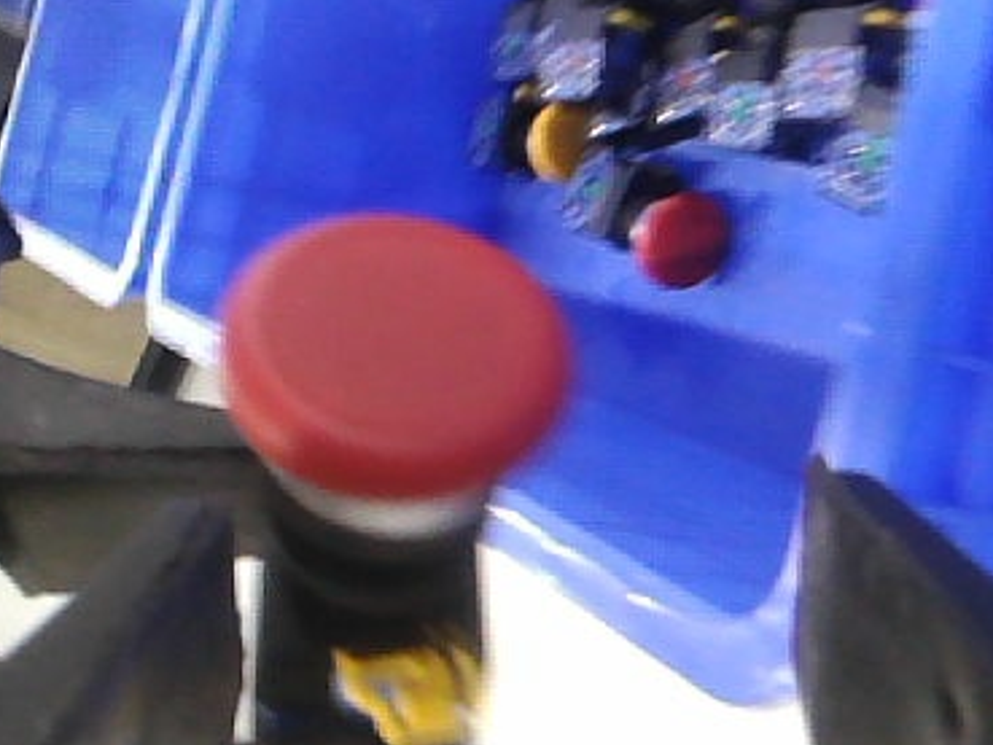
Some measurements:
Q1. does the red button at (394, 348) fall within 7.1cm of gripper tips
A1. Yes

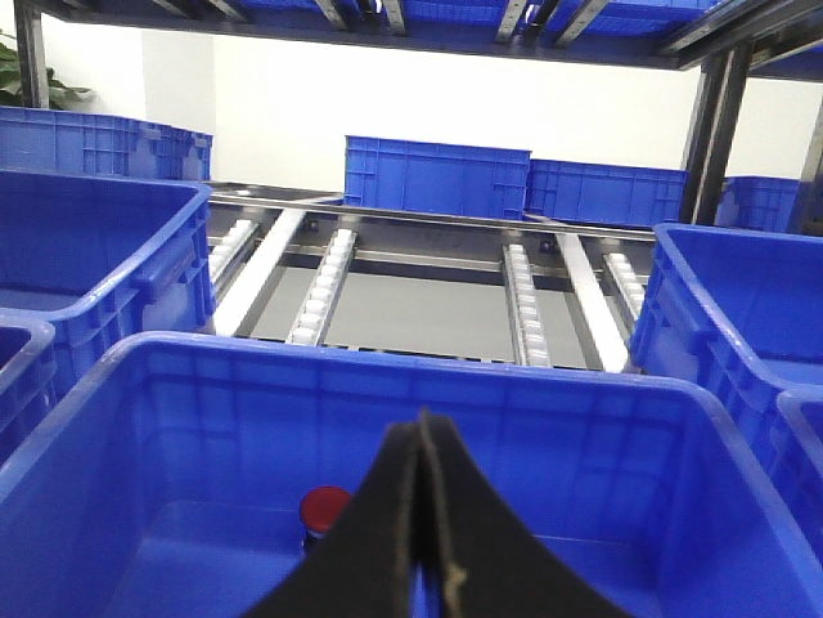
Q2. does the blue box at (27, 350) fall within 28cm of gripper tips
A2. No

